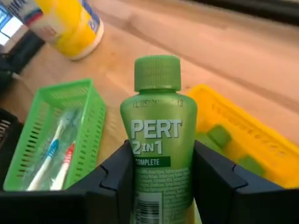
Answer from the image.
Query: Any idea how far the green bottle at pixel (158,133) is from the spot at (125,132)?
Result: 204 mm.
Query: How far does the green bottle at pixel (158,133) lie from the point of view of this shot?
Result: 84 mm.
Query: Tell me which of the spot at (86,21) and the spot at (207,32) is more distant from the lens.
Result: The spot at (86,21).
Query: Need depth of the spot at (50,110) from the camera.
Result: 322 mm.
Query: How far does the spot at (119,116) lie from the point of view of this shot?
Result: 299 mm.
Query: How far do you reckon the spot at (86,21) is from the spot at (66,35)?
Result: 42 mm.
